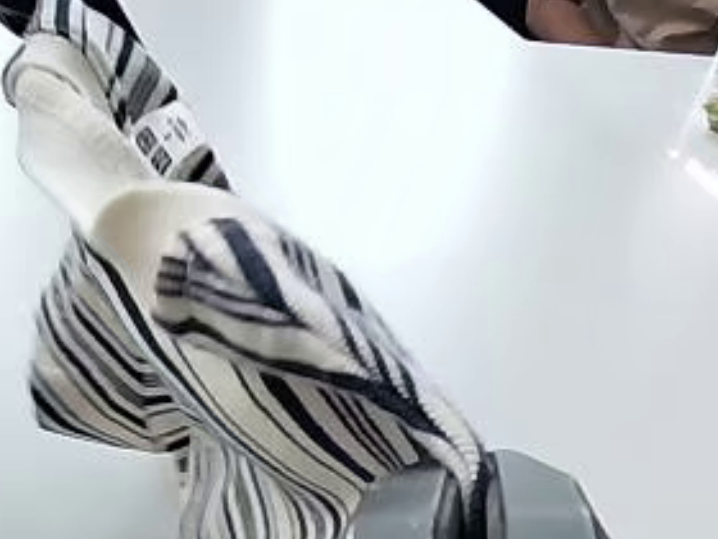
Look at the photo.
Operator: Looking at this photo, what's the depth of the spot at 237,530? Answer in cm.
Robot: 14.4 cm
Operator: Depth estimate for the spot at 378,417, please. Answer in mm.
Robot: 92 mm
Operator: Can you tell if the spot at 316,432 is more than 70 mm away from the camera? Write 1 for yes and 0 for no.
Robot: 1
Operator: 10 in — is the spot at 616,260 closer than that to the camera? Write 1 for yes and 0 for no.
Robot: 0
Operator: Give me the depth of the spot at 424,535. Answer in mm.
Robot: 72 mm
